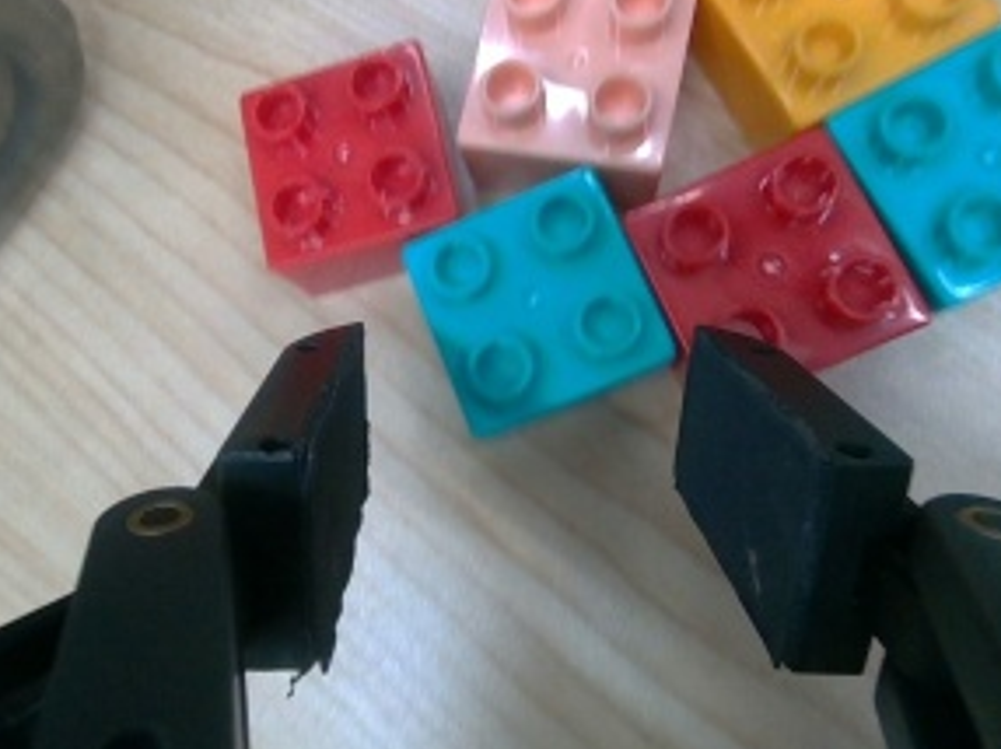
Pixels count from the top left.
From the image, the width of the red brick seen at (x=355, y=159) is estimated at 0.031 metres.
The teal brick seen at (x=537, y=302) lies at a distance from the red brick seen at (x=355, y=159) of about 0.037 metres.
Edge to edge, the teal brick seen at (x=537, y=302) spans 0.031 metres.
